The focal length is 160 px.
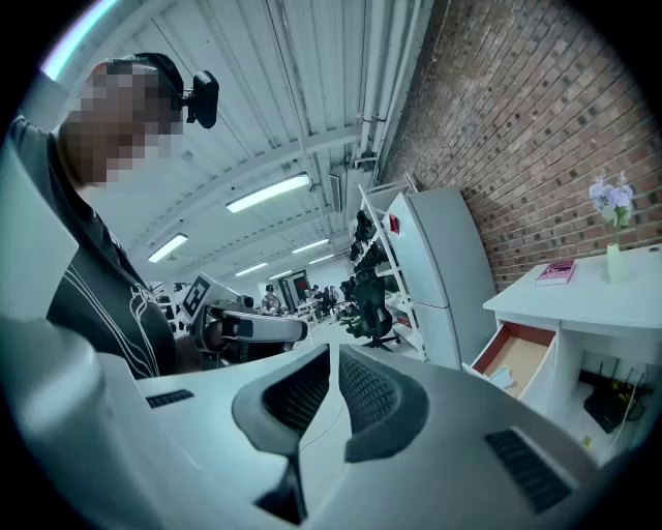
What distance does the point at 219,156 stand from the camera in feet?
4.785

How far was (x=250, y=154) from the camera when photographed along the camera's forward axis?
1.640 metres

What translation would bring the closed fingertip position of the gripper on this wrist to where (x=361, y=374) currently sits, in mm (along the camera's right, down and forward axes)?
(23, 11, -25)

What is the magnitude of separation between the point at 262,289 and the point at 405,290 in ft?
12.558

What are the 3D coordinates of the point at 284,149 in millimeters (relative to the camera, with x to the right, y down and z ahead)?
(-643, -1511, 1704)

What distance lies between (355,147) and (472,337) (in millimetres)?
2503

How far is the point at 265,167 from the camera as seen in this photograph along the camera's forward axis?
5.793 feet

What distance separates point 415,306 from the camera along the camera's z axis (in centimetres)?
140.3

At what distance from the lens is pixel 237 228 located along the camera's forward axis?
3.094m

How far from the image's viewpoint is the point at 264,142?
1.544 meters

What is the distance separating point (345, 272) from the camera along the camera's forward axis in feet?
13.914

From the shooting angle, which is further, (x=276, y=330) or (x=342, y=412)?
(x=342, y=412)

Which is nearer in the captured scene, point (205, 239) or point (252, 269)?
point (205, 239)

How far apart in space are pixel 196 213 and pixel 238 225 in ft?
3.135

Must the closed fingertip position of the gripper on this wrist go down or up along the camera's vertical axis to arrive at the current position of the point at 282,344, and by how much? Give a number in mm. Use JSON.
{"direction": "down", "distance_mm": 46}

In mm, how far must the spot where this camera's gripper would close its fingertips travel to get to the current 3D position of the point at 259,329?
96

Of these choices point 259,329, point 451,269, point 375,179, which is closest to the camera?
point 259,329

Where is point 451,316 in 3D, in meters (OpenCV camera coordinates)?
(0.828, 0.354, 0.935)

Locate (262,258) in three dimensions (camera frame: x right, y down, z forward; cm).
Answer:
(-199.4, -22.2, 408.3)

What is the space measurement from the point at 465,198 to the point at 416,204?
56.6 cm

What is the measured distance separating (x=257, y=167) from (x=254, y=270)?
3.077 m

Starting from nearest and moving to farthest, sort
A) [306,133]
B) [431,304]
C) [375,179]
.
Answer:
[431,304] → [306,133] → [375,179]

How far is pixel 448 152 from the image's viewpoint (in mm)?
1012

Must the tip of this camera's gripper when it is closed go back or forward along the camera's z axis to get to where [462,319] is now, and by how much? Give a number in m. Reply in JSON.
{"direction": "forward", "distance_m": 0.820}

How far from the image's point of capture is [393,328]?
230.9 cm

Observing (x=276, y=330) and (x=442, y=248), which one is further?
(x=442, y=248)

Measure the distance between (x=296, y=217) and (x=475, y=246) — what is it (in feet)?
11.422
